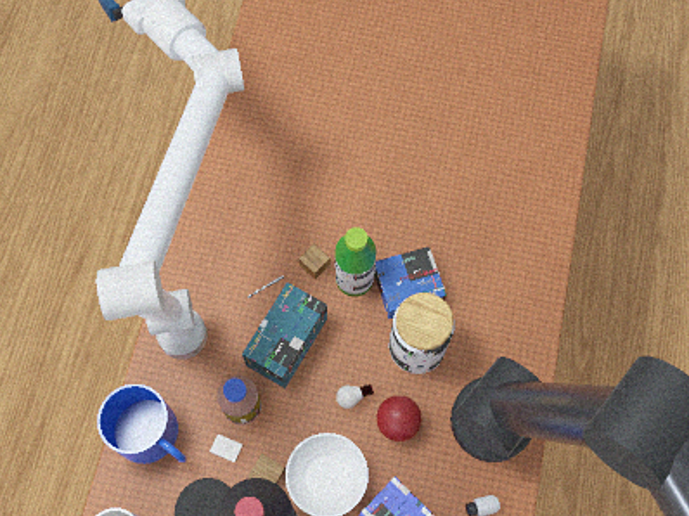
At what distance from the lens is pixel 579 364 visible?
204.1 centimetres

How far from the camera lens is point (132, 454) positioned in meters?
1.29

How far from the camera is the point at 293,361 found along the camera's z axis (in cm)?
134.9

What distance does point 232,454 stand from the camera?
1.36m

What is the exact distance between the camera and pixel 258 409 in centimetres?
136.9

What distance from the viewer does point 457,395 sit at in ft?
4.50

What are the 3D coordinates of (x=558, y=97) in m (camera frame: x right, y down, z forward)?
(0.350, -0.262, 1.566)

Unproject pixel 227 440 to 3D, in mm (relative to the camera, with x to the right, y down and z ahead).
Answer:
(-163, 255, 1367)

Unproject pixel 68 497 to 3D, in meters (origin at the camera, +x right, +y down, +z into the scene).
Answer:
(-0.548, 0.475, 1.948)

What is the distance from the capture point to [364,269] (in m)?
1.34

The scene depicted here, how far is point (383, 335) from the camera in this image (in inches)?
56.37

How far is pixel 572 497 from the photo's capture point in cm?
195.1
